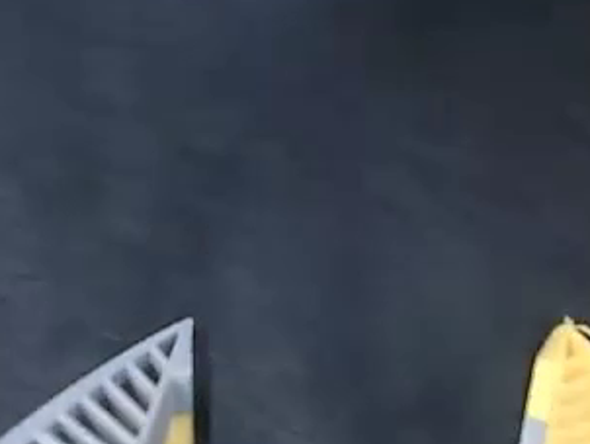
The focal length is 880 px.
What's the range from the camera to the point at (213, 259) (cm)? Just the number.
19.3

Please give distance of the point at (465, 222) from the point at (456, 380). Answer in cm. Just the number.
3.8

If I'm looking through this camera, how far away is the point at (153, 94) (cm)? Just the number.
18.2

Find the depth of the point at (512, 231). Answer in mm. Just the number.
190

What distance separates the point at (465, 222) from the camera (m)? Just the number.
0.190

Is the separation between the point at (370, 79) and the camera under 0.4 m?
yes

